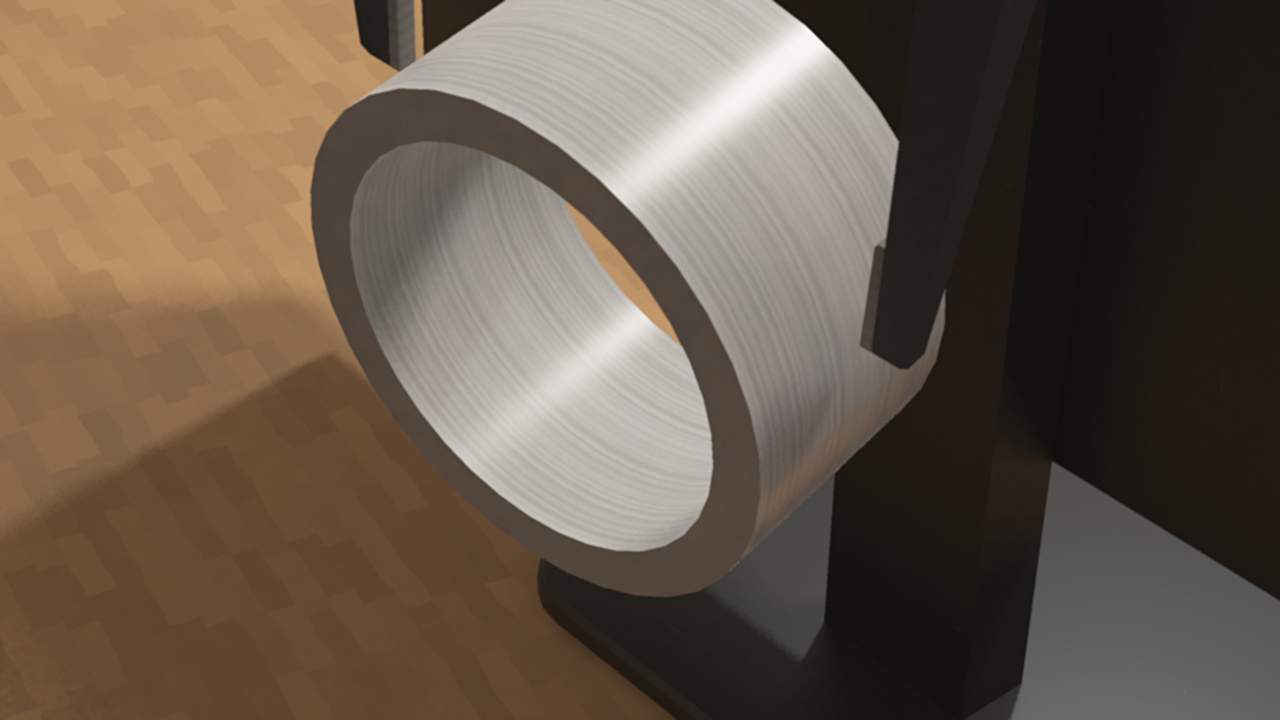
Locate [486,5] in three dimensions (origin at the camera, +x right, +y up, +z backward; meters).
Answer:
(-0.049, 0.113, -0.779)

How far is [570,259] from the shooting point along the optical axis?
1.437 ft

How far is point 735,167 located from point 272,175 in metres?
0.607

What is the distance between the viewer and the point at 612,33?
1.200 ft

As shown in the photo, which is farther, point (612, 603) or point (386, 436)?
point (386, 436)

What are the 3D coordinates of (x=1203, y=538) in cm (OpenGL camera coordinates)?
(14.2, -4.5, -61.5)

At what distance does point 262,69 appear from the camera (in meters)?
1.012

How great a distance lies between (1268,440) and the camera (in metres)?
0.586

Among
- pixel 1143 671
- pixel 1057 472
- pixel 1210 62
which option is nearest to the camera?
pixel 1210 62

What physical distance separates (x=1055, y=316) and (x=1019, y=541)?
0.234 ft

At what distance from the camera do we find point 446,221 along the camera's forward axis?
418mm

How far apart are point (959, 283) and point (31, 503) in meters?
0.322

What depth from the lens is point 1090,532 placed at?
0.748 meters

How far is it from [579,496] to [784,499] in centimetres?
5.2

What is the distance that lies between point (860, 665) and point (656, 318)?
0.663 feet

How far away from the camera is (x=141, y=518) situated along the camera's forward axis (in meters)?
0.764

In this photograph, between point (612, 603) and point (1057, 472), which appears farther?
point (1057, 472)

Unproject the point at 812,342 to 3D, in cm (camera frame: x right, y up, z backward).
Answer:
(2.6, 0.3, -36.0)

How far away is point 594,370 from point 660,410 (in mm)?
14

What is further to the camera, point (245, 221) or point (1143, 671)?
point (245, 221)

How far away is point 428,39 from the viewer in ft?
2.669

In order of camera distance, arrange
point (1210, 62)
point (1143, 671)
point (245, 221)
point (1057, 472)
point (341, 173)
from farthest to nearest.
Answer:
point (245, 221)
point (1057, 472)
point (1143, 671)
point (1210, 62)
point (341, 173)

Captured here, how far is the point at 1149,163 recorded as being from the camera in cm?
58.3
